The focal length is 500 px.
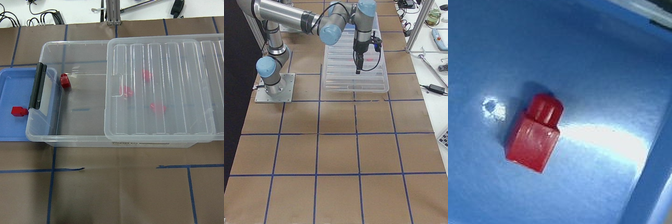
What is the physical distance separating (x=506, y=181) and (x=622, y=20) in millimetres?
167

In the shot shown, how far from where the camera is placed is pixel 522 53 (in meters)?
0.407

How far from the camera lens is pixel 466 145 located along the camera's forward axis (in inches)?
16.49

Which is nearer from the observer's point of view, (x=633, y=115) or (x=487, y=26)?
(x=487, y=26)

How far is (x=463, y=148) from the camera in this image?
41.9 cm

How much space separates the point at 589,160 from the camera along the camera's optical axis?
437mm

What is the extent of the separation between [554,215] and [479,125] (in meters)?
0.103

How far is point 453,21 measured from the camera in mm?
393

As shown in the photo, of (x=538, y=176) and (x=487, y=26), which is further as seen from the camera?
(x=538, y=176)

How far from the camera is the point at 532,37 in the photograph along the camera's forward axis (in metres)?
0.405

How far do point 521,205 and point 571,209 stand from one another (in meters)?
0.044

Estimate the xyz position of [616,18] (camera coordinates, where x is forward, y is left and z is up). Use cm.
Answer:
(40.9, -4.6, 7.7)

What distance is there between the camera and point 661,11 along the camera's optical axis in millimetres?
244

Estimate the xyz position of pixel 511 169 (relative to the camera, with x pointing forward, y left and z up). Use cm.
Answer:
(42.9, 4.1, -4.8)

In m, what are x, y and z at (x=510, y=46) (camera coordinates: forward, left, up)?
(0.404, 0.040, 0.053)

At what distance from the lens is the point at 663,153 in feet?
1.419

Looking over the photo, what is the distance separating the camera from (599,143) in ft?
1.428

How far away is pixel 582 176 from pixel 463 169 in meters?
0.101

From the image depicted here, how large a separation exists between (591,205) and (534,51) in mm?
144
